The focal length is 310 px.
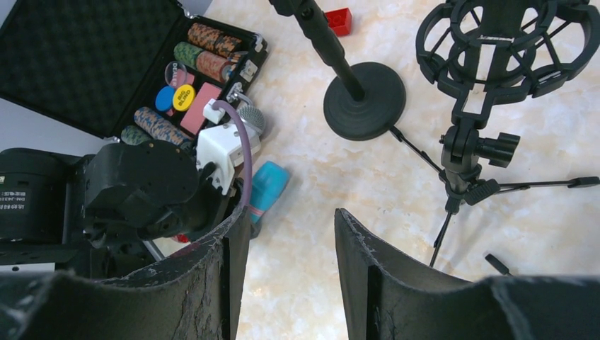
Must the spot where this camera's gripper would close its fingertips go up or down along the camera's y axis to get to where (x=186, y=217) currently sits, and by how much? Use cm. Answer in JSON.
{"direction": "down", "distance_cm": 2.4}

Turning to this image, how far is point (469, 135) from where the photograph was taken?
0.531ft

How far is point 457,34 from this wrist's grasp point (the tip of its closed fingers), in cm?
14.7

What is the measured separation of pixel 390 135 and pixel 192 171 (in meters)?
0.25

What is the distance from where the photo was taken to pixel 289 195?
1.412 feet

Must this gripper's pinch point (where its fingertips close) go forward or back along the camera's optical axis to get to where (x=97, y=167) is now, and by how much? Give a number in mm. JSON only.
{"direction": "forward", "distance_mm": 71}

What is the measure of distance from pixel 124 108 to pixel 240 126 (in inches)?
16.26

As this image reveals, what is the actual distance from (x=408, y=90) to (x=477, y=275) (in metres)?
0.23

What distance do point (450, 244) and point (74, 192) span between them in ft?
1.18

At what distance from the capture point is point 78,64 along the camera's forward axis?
0.53m

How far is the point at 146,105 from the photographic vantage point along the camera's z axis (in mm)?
592

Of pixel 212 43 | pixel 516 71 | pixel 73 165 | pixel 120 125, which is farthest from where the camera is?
pixel 120 125

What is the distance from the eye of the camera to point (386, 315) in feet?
0.20

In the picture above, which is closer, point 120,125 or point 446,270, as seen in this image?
point 446,270

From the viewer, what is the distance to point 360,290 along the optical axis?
0.287ft

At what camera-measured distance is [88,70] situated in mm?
539

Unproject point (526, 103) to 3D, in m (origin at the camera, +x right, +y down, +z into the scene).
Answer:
(0.244, -0.074, 0.326)

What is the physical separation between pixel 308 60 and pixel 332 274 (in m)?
0.32

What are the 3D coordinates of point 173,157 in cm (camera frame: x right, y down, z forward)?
(-10.2, -1.2, 24.6)

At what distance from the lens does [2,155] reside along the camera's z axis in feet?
0.74

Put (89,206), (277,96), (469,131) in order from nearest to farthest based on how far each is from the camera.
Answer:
(469,131), (89,206), (277,96)

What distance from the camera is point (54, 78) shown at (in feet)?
1.68

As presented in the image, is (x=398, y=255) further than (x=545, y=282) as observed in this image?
Yes

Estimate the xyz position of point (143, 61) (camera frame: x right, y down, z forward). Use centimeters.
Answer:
(-30.5, -21.5, 58.9)

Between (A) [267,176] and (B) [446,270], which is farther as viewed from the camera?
(A) [267,176]

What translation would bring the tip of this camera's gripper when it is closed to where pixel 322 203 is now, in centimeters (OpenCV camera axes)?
(3.3, 2.1, 25.6)

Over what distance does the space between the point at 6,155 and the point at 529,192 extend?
18.09 inches
